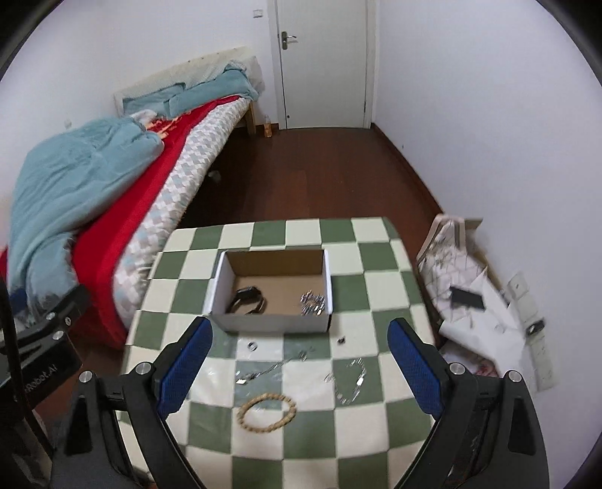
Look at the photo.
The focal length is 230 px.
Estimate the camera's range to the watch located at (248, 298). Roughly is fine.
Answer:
413 millimeters
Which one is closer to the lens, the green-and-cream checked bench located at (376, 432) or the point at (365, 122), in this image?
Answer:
the green-and-cream checked bench located at (376, 432)
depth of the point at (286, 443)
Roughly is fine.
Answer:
254 millimeters
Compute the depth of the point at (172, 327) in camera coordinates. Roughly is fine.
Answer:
378 millimeters
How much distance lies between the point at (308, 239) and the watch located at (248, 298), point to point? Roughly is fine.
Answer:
184 millimeters
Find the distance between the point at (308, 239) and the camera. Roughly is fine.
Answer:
505 millimeters
